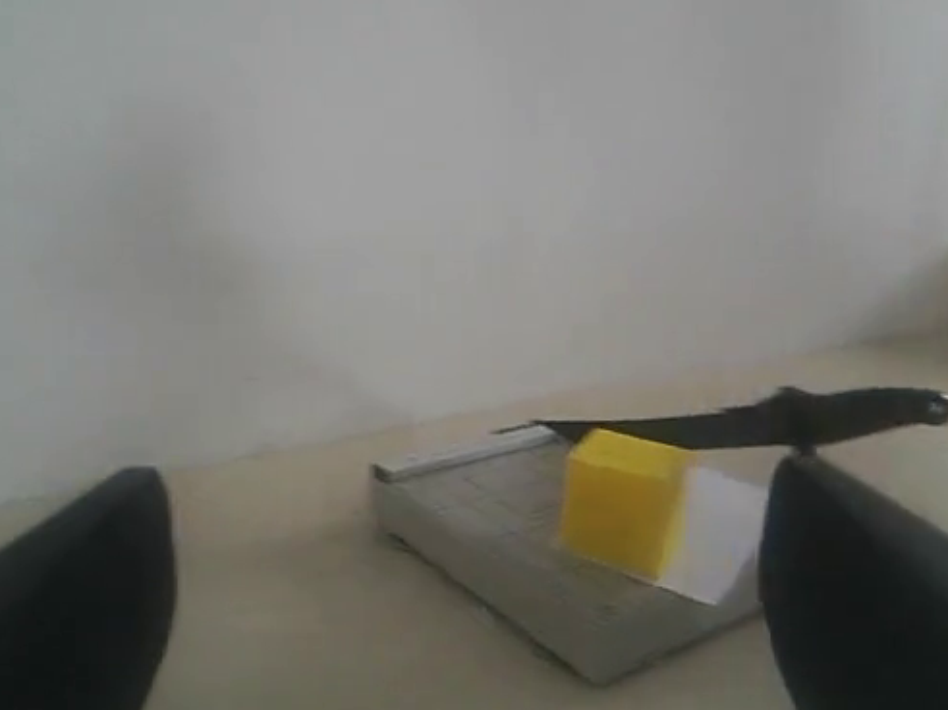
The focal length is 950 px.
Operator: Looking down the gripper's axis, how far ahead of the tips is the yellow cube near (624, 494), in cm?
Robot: 37.7 cm
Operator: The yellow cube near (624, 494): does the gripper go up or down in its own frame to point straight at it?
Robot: Down
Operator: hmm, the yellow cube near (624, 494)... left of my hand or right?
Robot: Right
